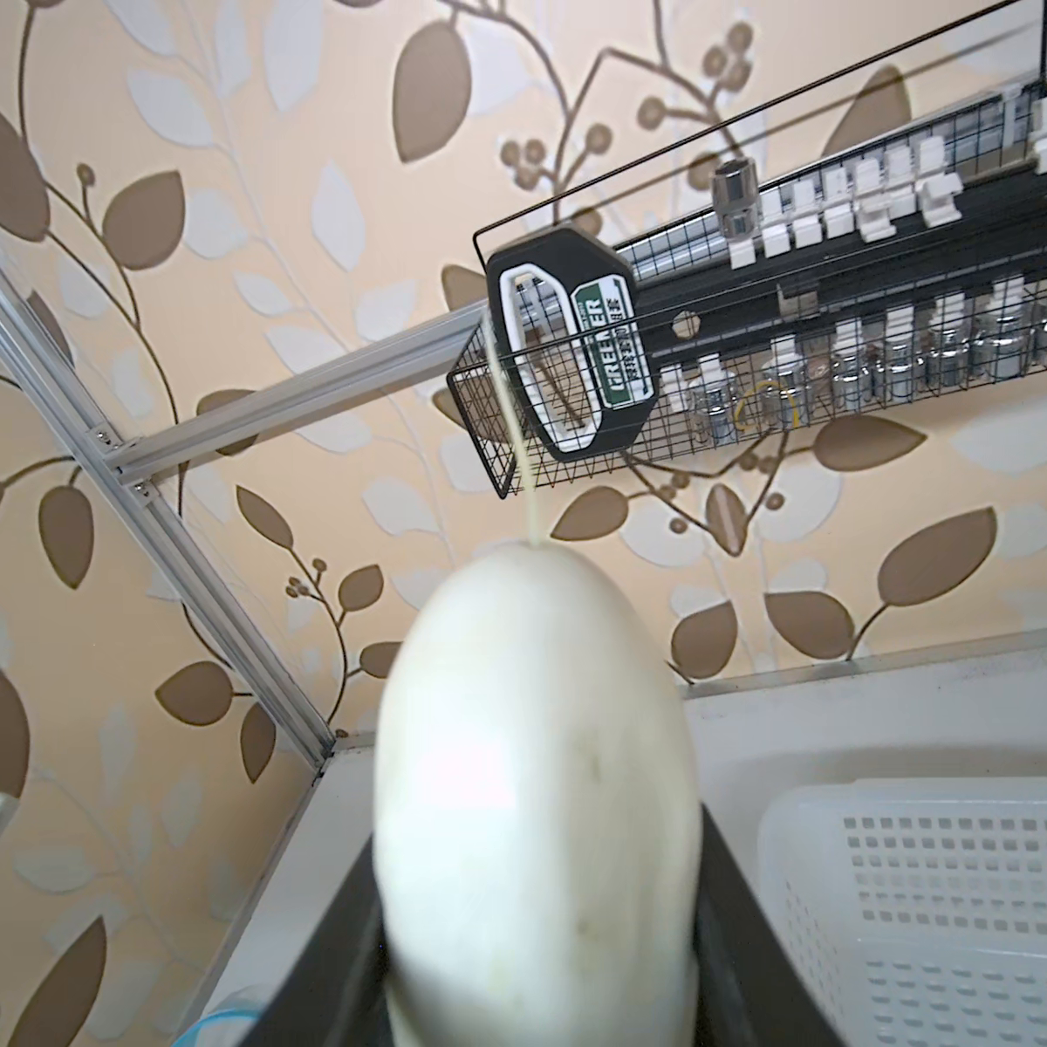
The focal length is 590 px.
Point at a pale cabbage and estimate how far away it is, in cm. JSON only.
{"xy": [538, 769], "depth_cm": 6.6}
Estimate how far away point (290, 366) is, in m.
0.56
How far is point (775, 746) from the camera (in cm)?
54.0
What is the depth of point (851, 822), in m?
0.38
